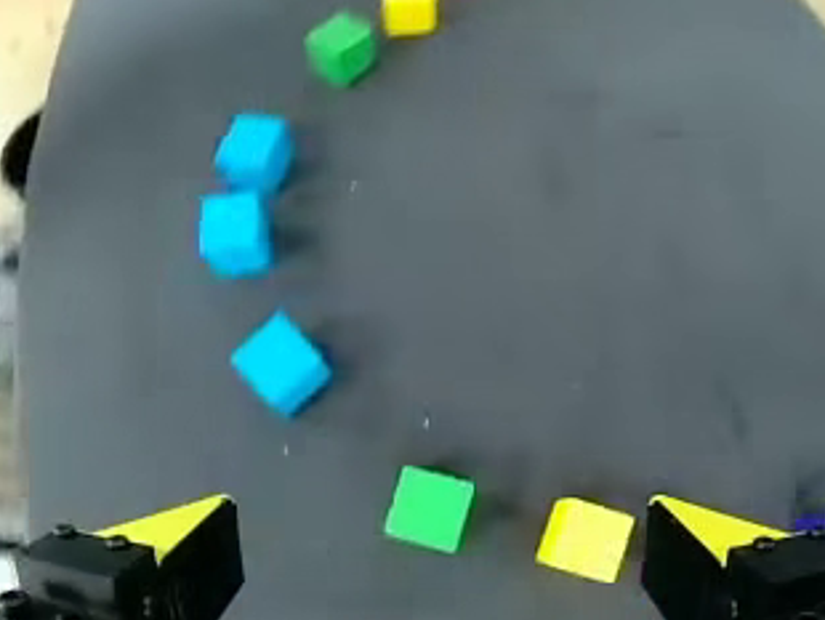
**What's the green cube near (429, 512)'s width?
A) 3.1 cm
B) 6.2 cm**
A) 3.1 cm

